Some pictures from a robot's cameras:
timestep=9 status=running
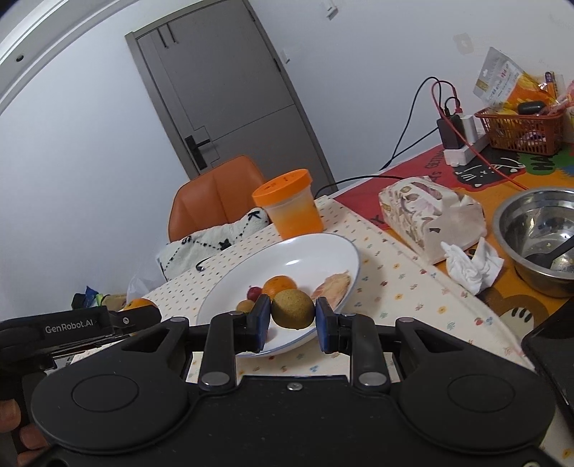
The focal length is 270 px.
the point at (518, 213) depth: 20.1 centimeters.
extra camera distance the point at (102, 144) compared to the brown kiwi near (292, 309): 121.7 centimeters.
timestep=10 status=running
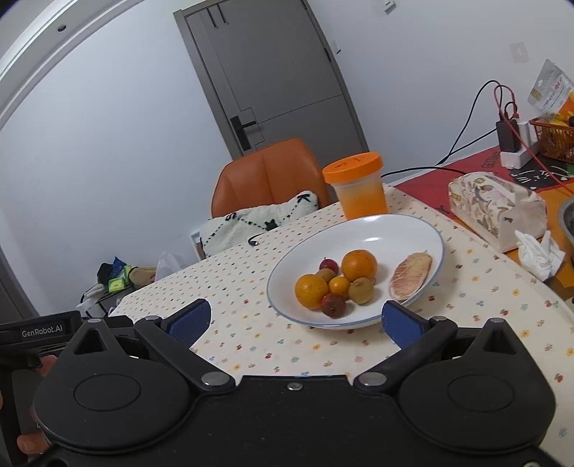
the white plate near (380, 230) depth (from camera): 34.5 centimeters.
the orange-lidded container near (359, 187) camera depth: 39.6 centimeters.
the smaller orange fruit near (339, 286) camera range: 27.2 centimeters.
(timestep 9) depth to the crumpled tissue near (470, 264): 18.9 centimeters.
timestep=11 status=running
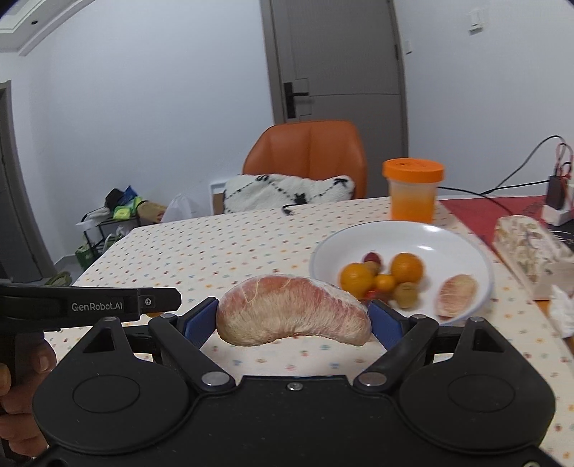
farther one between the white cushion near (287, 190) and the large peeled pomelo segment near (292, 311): The white cushion.
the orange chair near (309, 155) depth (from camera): 95.7 centimeters.
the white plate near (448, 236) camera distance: 30.4 centimeters.
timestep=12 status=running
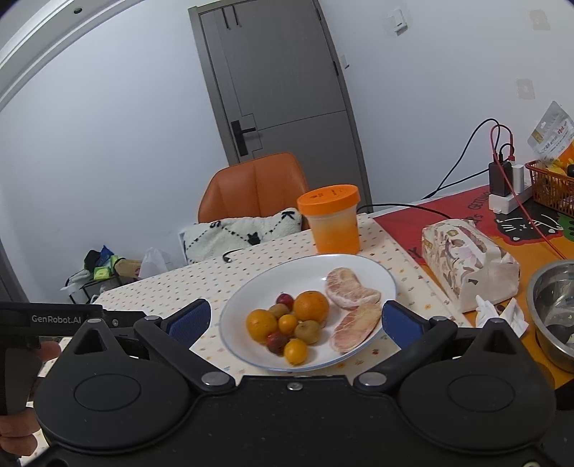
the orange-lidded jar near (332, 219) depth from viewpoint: 40.3 centimeters.
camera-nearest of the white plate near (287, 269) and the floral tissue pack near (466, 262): The floral tissue pack.
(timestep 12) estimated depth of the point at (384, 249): 41.0 centimeters.
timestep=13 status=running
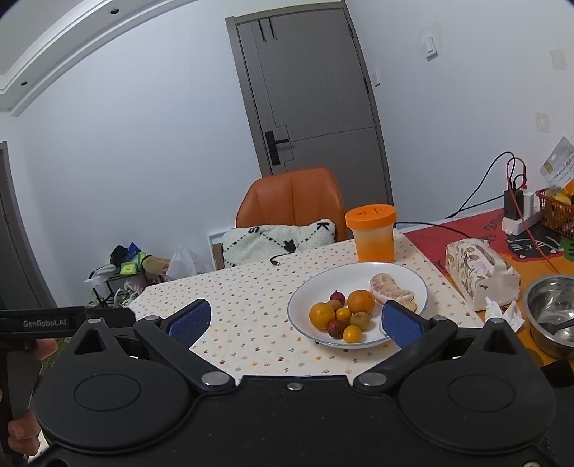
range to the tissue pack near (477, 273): 30.1 centimeters.
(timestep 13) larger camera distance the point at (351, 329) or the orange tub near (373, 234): The orange tub near (373, 234).
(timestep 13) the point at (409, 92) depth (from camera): 114.6 centimeters.
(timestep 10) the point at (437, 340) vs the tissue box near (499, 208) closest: The point at (437, 340).
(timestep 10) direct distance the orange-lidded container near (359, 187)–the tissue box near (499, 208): 21.5 centimeters.
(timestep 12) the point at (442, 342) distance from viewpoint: 7.1 centimeters.
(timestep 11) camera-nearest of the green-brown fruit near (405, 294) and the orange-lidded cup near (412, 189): The green-brown fruit.
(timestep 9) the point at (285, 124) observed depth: 165.5 centimeters.
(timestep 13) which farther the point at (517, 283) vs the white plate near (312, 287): The white plate near (312, 287).
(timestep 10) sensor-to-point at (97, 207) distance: 155.7 centimeters.
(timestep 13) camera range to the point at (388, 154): 168.7 centimeters.
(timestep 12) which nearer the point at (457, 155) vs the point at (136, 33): The point at (457, 155).
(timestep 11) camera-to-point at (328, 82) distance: 144.7 centimeters.
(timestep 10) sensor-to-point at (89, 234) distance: 160.7 centimeters.
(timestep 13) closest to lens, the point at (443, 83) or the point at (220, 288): The point at (220, 288).
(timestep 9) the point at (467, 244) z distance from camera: 24.8 centimeters.
